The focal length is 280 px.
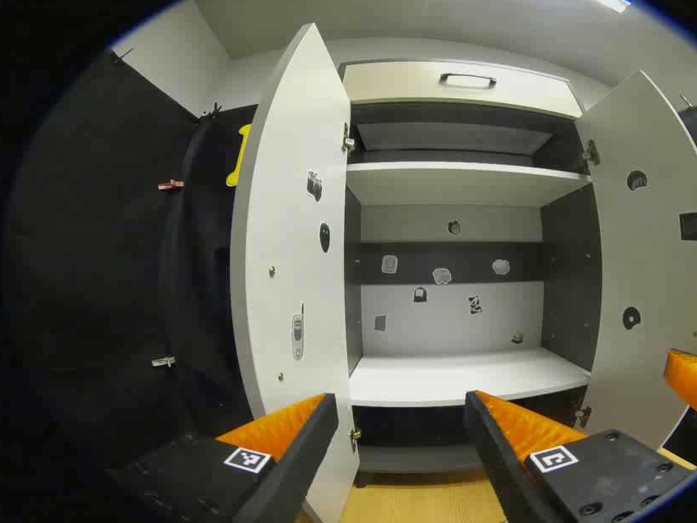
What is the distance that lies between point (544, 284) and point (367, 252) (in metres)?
0.491

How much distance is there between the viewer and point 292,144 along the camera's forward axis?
0.243m

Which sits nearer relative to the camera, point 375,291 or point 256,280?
point 256,280

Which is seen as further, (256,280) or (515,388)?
(515,388)

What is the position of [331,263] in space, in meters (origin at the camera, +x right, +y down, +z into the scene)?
(-0.024, 0.003, 0.373)

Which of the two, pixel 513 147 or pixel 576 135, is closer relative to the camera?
pixel 576 135

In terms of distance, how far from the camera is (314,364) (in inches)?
11.17

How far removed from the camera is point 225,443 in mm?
83

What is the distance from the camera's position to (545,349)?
21.07 inches

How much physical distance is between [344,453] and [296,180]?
440 millimetres

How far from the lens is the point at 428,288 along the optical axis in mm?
654

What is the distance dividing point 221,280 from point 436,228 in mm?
745

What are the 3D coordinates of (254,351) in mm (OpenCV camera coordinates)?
(-70, 72, 177)

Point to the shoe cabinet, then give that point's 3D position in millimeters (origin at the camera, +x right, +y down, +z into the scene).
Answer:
[451, 377], at (199, 267, 470)

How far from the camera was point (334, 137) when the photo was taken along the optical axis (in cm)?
38.1

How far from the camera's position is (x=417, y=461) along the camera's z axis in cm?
38.6

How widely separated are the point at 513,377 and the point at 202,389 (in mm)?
1036

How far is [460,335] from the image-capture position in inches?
24.83
